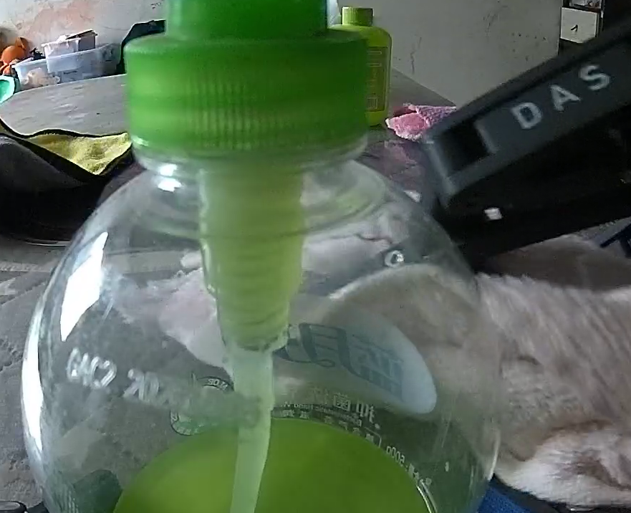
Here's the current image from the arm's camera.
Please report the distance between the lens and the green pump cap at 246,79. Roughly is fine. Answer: 67 mm
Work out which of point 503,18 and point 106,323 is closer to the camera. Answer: Point 106,323
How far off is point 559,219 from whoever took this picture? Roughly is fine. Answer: 114 mm
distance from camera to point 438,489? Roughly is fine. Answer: 84 mm
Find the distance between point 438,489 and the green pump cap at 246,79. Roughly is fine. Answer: 71 mm
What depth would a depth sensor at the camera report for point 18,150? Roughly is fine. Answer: 340 mm
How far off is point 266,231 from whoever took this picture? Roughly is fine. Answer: 77 mm
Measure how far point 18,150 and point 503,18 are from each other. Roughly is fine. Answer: 2641 mm
